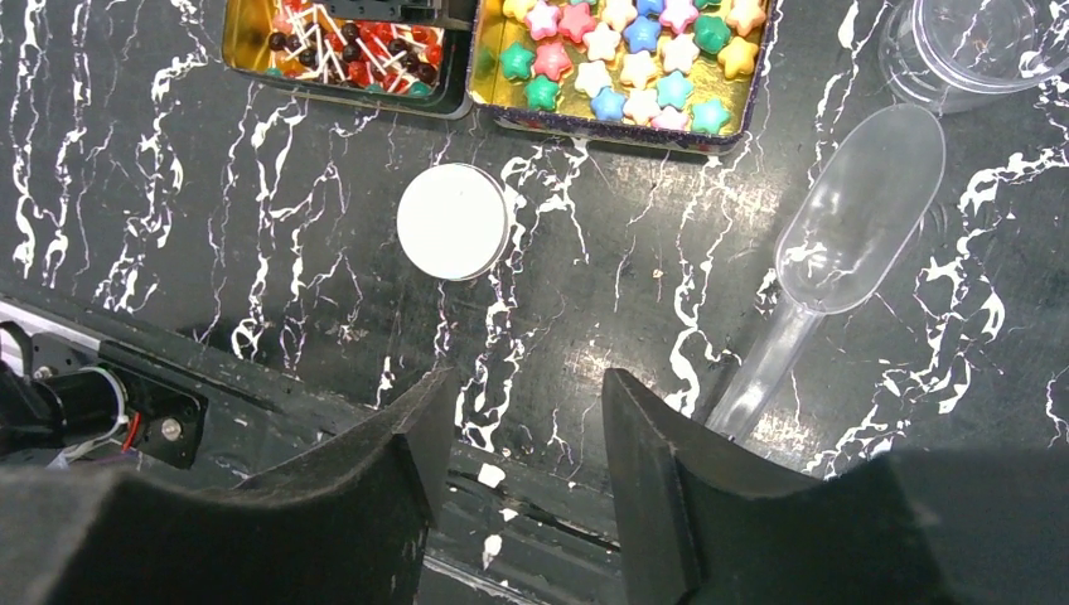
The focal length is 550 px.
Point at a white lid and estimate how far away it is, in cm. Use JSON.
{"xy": [450, 208], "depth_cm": 39.1}
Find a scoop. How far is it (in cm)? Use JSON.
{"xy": [843, 238], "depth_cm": 34.1}
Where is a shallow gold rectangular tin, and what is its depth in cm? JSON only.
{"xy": [725, 91], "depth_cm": 34.2}
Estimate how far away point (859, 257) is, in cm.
34.0
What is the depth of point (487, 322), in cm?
40.4
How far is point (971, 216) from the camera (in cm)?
32.4
